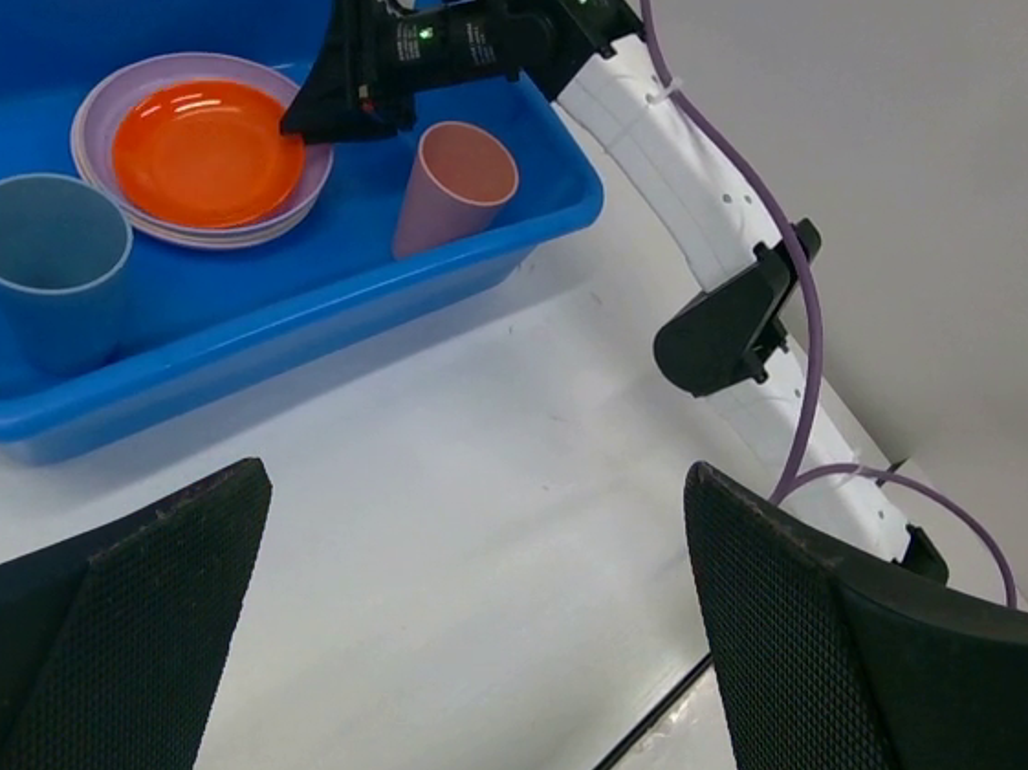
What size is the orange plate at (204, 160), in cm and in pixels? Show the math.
True span ≈ 15.1 cm
Edge pixels: (114, 154), (305, 154)
Apparent span = 305 - 114 = 191 px
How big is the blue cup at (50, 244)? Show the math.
True span ≈ 12.6 cm
Edge pixels: (11, 177), (113, 350)
Apparent span = √((113 - 11)² + (350 - 177)²) = 201 px
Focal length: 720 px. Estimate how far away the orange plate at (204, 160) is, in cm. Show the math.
Depth = focal length · true span / apparent span = 720 · 15.1 / 191 = 56.9 cm
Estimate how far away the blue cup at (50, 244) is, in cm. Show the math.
Depth = focal length · true span / apparent span = 720 · 12.6 / 201 = 45.1 cm
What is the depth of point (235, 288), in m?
0.596
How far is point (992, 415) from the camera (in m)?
0.755
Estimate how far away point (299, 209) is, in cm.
61.2
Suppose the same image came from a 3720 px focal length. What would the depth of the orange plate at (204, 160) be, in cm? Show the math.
Depth = focal length · true span / apparent span = 3720 · 15.1 / 191 = 294.1 cm
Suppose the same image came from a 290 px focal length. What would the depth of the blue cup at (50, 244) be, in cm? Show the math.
Depth = focal length · true span / apparent span = 290 · 12.6 / 201 = 18.2 cm
